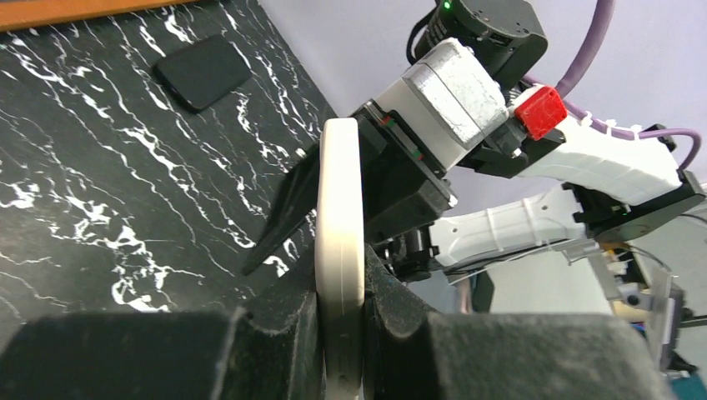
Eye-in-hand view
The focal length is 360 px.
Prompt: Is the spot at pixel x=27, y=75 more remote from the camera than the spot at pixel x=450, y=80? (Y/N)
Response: Y.

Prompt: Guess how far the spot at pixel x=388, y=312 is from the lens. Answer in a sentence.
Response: The camera is separated from the spot at pixel x=388, y=312 by 74 millimetres.

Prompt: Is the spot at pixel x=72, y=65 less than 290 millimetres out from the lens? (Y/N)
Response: N.

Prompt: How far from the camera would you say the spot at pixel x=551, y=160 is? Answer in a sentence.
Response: From the viewpoint of this photo, the spot at pixel x=551, y=160 is 319 millimetres away.

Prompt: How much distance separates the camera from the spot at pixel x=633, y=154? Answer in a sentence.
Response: The spot at pixel x=633, y=154 lies at roughly 344 millimetres from the camera.

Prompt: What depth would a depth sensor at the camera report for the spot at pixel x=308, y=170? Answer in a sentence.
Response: Relative to the camera, the spot at pixel x=308, y=170 sits at a depth of 222 millimetres.

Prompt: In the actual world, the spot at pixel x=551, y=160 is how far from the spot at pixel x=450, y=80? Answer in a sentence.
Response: The distance from the spot at pixel x=551, y=160 to the spot at pixel x=450, y=80 is 220 millimetres.

